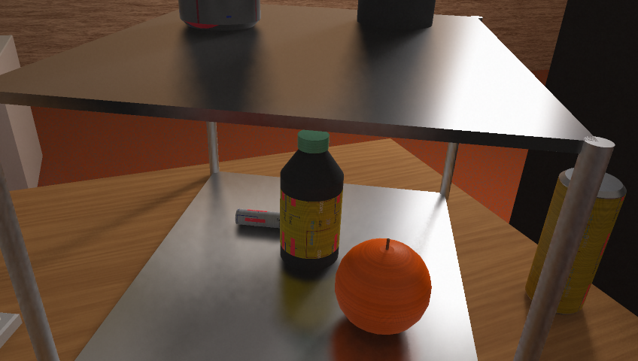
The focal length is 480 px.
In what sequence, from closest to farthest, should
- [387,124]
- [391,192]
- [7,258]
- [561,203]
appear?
[387,124] → [7,258] → [561,203] → [391,192]

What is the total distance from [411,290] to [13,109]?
2.078 meters

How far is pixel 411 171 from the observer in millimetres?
721

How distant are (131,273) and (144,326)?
0.087 metres

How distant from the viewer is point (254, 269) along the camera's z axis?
49.0 centimetres

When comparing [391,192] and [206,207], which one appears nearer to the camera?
[206,207]

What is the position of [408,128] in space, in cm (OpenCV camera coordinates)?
(4.3, -2.5, 23.1)

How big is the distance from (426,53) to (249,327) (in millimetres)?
271

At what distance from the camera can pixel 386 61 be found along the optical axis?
343 millimetres

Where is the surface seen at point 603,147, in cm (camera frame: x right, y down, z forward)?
(12.8, -1.5, 21.7)

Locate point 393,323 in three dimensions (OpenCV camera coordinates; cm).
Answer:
(5.9, 11.3, 38.3)

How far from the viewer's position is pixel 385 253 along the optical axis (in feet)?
1.293

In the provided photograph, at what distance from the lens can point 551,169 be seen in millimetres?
957

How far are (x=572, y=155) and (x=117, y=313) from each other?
829mm

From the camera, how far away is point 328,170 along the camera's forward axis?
0.455 m

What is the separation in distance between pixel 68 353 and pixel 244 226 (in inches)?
8.68

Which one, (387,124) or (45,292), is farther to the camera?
(45,292)

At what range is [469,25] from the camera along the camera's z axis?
0.493 metres

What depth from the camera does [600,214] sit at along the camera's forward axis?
40.2 centimetres

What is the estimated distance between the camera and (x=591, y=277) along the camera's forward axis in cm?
43.8

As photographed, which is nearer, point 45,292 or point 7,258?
point 7,258

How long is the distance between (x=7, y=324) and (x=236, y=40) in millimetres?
303

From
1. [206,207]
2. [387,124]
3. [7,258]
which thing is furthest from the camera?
[206,207]
